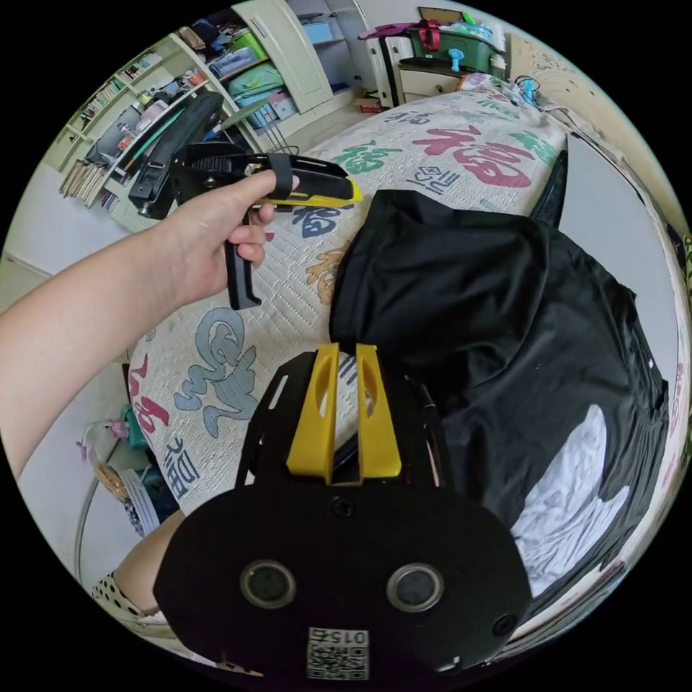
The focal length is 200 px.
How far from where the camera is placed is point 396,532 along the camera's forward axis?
0.038 m

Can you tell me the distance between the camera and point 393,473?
5.8cm

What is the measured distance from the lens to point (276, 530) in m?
0.038

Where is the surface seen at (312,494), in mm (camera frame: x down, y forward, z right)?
(38, 47, -10)

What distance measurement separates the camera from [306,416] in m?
0.076

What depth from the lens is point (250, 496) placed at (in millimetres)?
45

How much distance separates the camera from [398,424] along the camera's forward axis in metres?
0.073

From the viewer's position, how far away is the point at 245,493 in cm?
4.6

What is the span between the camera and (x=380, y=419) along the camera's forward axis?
2.94 inches

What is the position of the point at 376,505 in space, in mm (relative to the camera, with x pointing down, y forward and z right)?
(40, 44, 8)

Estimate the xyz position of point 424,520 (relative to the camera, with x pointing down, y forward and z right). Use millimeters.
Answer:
(43, 40, 20)

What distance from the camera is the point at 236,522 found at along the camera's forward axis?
0.038 metres
